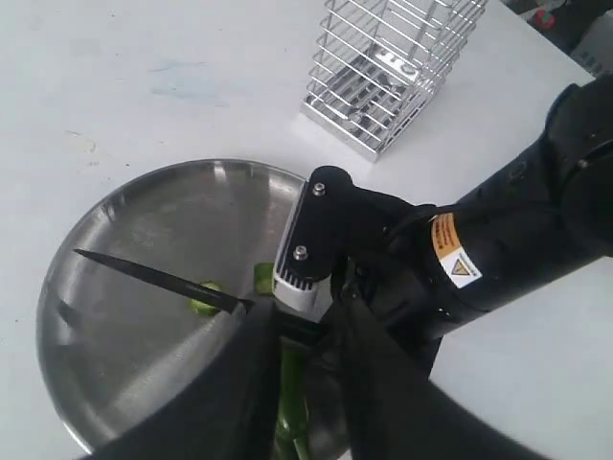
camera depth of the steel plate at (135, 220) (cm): 39
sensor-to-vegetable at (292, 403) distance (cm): 32
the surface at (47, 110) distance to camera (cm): 45
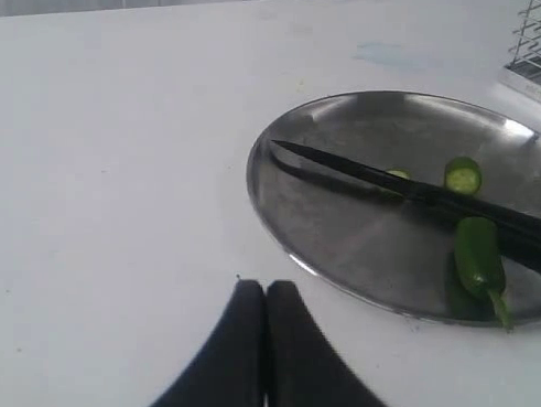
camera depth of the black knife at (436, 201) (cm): 39
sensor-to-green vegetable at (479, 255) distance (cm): 33
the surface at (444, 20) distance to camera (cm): 72
